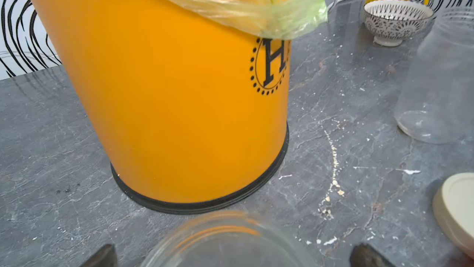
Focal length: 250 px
With respect to the gripper, is the jar at pixel x=460, y=58 located on the left or on the right? Answer in JSON.
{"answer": "right"}
How far forward along the gripper's pointing direction does the jar at pixel x=460, y=58 sit relative to the gripper's fingertips in centimeters? Answer in JSON.
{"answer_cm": 17.0}
How much up-down offset separates the jar at pixel x=460, y=58 from the TCP's approach line in the tool frame in centimeters? Answer in JSON. Positive means down.
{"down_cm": -2.4}
